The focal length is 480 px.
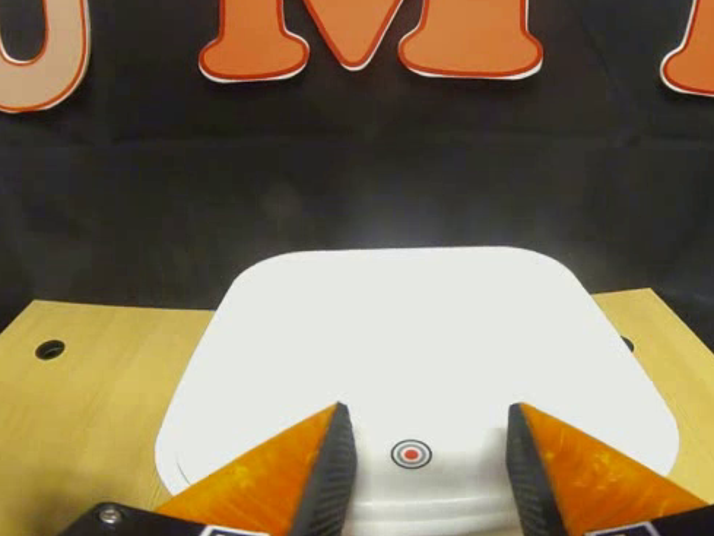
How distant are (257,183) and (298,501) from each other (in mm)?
450

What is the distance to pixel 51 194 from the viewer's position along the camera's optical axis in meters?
0.531

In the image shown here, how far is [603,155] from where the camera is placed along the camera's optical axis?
0.461 m

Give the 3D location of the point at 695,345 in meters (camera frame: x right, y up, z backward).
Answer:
(0.461, -0.139, -0.518)

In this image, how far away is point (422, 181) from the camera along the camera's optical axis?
49.3 centimetres

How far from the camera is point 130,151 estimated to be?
0.479 meters

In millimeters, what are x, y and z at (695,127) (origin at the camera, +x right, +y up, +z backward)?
(398, 181, -422)

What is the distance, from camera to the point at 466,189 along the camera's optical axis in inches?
19.62

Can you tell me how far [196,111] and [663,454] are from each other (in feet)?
1.609

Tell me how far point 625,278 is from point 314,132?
502 mm

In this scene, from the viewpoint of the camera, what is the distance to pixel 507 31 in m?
0.360

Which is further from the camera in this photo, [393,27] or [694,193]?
[694,193]

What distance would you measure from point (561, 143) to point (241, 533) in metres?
0.494

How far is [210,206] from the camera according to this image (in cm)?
53.0

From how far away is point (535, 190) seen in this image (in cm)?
49.7

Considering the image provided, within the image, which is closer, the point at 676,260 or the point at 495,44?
the point at 495,44

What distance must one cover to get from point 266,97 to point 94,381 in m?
0.462

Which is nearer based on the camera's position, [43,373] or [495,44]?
[495,44]

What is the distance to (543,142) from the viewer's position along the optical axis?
45.2cm

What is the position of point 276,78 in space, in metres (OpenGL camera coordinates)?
(-0.082, 0.201, -0.407)

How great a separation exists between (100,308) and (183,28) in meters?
0.518
